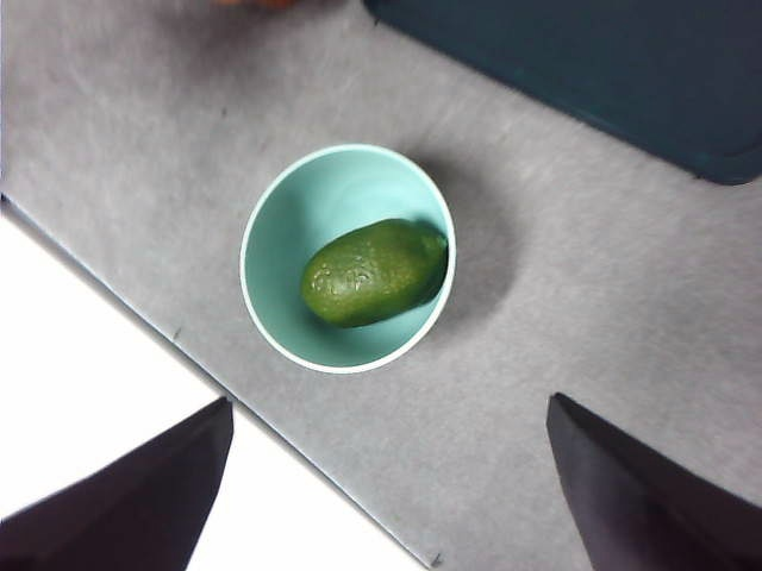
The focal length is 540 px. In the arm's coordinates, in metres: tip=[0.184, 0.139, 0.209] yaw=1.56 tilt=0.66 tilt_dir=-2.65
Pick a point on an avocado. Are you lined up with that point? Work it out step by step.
Avocado: pixel (372, 271)
Spot straight below the gripper: (509, 402)
Offset right in the picture ≈ -0.057 m
Offset up in the picture ≈ 0.064 m
Picture right, in the arm's axes = (cos(yaw), sin(yaw)) = (cos(1.56), sin(1.56)) = (0.011, 1.000)
Picture up, in the arm's axes = (-sin(yaw), cos(yaw)) = (-1.000, 0.011)
Move = offset right × picture right + offset up × picture up = -0.057 × (0.011, 1.000) + 0.064 × (-1.000, 0.011) = (-0.065, -0.056) m
Goal = tip + move = (0.184, 0.139) + (-0.065, -0.056) = (0.119, 0.083) m
Length of the move = √((-0.065)² + (-0.056)²) = 0.086 m
Lined up (within 0.02 m)? 0.086 ≥ 0.02, so no
